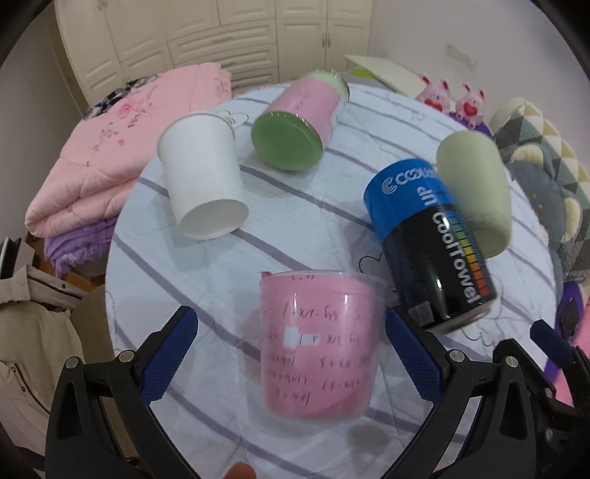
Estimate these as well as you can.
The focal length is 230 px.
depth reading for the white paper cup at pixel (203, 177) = 0.137 m
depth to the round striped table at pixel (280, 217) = 0.183 m
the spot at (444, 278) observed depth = 0.098 m
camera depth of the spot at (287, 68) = 1.420 m
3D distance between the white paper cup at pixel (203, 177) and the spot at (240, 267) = 0.069 m
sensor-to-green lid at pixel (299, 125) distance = 0.160 m
